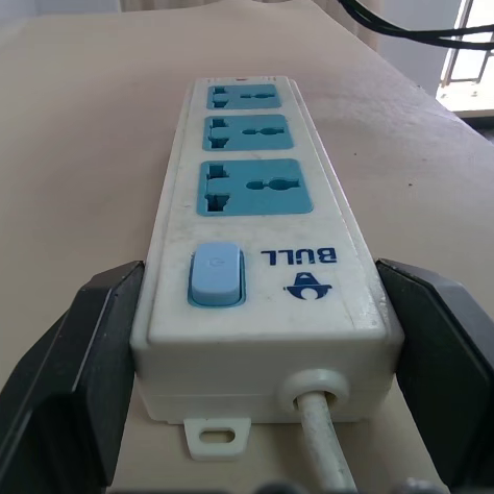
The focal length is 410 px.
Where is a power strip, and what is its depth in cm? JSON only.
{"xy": [265, 311], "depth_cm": 8.7}
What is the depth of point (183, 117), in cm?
17.8
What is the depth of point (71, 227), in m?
0.170
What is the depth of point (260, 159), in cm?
14.3
